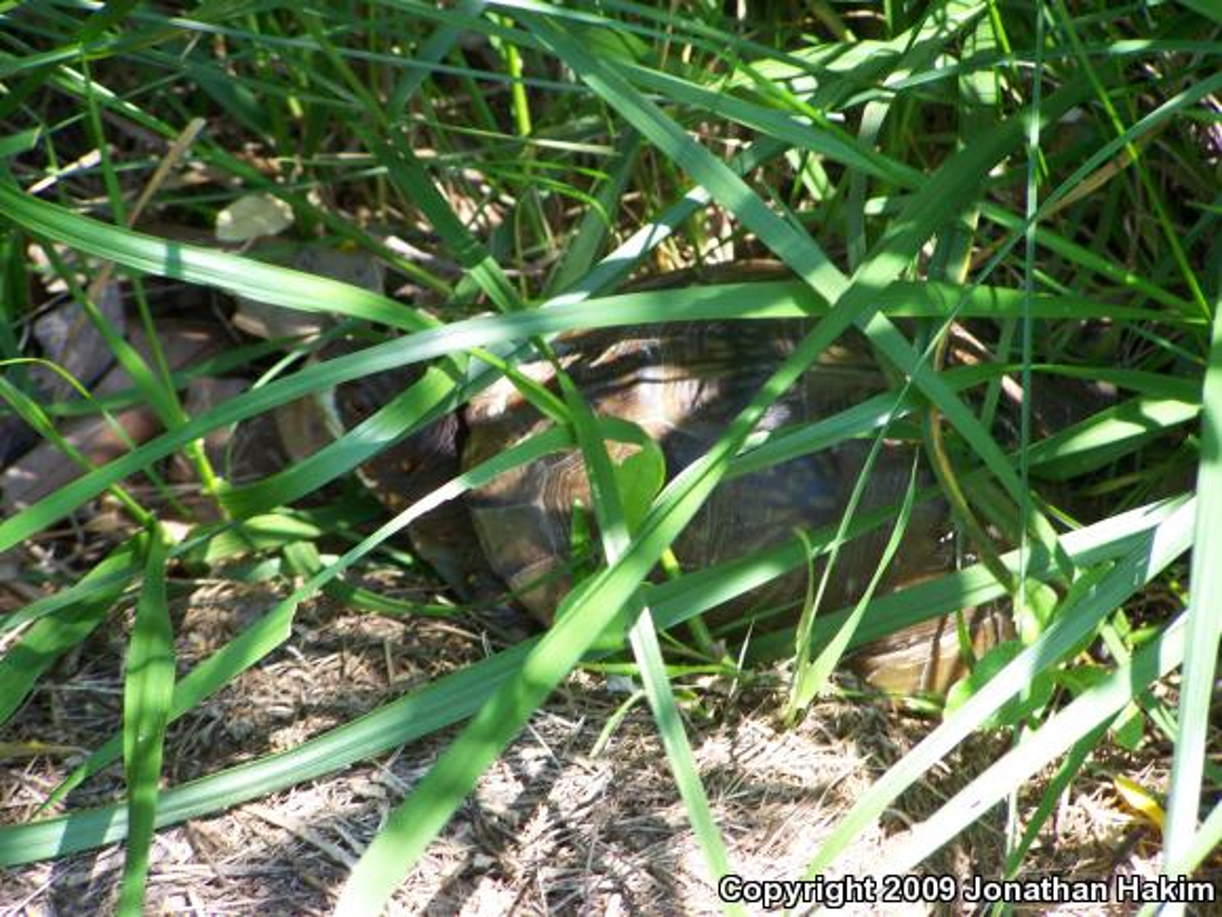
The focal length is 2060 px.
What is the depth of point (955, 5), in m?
0.454
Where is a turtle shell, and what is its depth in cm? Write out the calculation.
Location: (683, 426)
Opposite edges: (348, 414), (949, 521)
Apparent size = sqrt((949 - 348)^2 + (521 - 414)^2) = 610 px
Physical size: about 15.4 cm
Distance = focal length * physical size / apparent size = 2060 * 15.4 / 610 = 52.0 cm
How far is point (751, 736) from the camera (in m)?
0.472
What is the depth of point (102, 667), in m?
0.496
